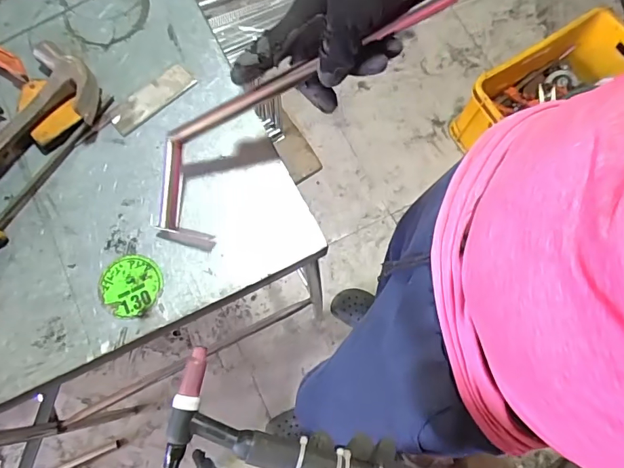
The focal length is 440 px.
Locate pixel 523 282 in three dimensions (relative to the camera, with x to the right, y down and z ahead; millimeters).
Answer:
(140, 32, 291)

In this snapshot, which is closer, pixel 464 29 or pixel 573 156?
pixel 573 156

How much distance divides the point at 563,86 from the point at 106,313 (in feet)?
5.065

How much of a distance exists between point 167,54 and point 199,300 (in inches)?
12.24

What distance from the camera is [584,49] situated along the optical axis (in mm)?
1487

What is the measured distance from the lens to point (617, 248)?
0.738 feet

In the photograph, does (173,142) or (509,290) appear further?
(173,142)

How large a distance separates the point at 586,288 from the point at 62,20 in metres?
0.642

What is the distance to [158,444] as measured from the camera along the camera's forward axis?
48.80 inches

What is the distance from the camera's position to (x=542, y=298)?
27.4 centimetres

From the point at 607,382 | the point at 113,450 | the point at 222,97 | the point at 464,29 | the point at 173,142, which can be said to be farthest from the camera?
the point at 464,29

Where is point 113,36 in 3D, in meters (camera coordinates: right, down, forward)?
(-0.251, -0.250, 0.557)

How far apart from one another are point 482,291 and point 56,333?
418mm

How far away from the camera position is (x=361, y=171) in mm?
1464

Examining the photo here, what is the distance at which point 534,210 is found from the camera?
11.51 inches

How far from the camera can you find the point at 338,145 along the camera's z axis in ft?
4.881

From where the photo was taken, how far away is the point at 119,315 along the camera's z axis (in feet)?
1.522

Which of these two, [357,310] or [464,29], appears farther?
[464,29]

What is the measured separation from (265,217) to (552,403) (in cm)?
32.4

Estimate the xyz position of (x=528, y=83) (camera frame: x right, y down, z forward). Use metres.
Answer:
(0.732, -0.512, 1.494)

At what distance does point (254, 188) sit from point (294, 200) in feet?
0.160

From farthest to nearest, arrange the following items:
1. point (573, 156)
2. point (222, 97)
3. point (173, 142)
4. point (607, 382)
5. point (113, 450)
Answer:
point (113, 450)
point (222, 97)
point (173, 142)
point (573, 156)
point (607, 382)

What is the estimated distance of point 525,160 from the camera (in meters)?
0.325
